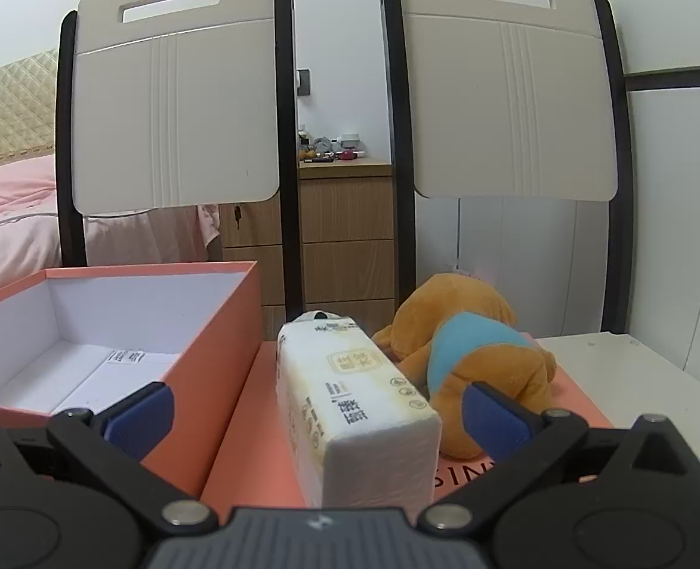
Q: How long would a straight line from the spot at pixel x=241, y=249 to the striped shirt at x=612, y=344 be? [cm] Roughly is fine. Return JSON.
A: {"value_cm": null}
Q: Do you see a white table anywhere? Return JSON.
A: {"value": true}
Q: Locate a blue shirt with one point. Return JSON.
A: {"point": [465, 337]}
